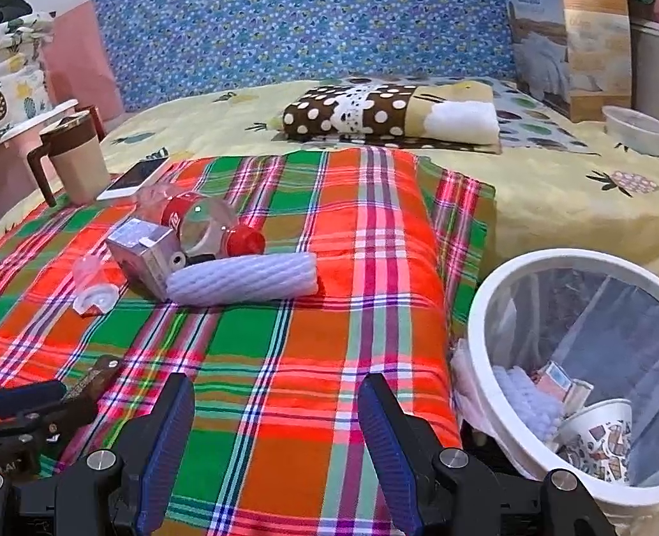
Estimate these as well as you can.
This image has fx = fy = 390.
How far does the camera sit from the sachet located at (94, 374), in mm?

Roughly 225 millimetres from the viewpoint.

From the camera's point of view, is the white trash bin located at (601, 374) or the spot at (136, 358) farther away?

That would be the white trash bin located at (601, 374).

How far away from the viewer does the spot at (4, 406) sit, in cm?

16 centimetres or so.

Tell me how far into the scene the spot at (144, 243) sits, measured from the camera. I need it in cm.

Around 28 centimetres.

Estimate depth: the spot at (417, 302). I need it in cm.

Estimated at 27 centimetres.

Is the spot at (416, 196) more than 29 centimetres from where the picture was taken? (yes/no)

yes

